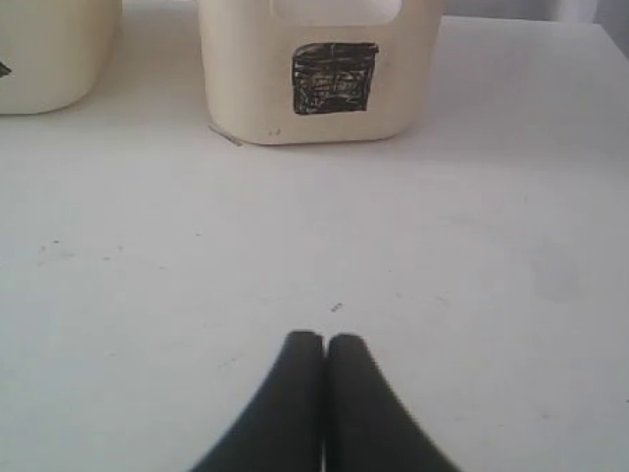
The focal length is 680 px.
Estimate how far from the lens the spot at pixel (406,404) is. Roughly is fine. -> Along the camera's viewing axis, the spot at pixel (406,404) is 32cm out.
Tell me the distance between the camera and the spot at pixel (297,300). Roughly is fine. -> The image puts the spot at pixel (297,300) at a depth of 38cm.
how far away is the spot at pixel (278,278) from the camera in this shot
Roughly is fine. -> Along the camera's viewing axis, the spot at pixel (278,278) is 39cm out.
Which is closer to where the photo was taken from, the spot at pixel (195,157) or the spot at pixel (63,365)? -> In this photo, of the spot at pixel (195,157) and the spot at pixel (63,365), the one closer to the camera is the spot at pixel (63,365).
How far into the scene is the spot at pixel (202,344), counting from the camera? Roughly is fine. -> The spot at pixel (202,344) sits 35cm from the camera.
